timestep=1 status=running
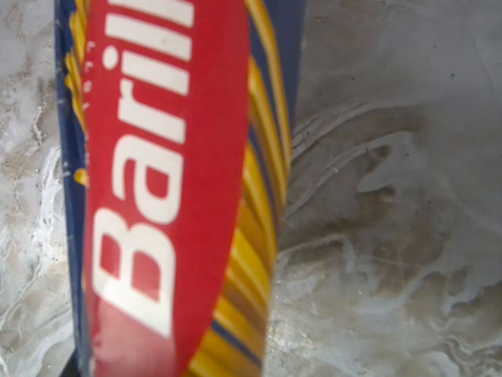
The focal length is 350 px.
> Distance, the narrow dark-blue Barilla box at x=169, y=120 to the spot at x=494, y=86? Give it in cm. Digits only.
16.4
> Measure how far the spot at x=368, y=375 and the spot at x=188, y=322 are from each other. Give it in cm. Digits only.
15.5
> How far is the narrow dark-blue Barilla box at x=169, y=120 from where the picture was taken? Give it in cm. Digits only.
5.3
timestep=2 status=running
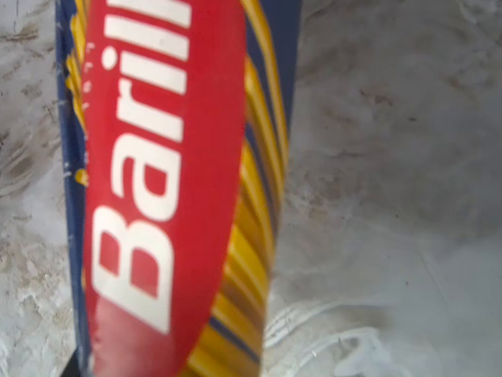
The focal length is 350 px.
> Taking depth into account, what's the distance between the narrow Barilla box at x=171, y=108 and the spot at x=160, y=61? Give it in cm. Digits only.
0.7
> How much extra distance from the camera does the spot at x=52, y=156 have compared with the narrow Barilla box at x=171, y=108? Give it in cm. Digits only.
17.8
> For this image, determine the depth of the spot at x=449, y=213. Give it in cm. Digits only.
20.3
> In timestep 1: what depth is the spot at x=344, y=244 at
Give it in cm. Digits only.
17.9
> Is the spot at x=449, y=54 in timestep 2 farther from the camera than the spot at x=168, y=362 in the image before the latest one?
Yep.
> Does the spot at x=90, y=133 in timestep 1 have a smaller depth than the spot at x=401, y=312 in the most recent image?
Yep.
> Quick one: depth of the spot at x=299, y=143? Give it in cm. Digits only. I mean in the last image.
21.1
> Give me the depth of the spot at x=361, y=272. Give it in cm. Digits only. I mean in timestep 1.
18.1
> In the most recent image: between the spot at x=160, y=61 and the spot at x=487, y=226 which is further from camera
spot at x=487, y=226
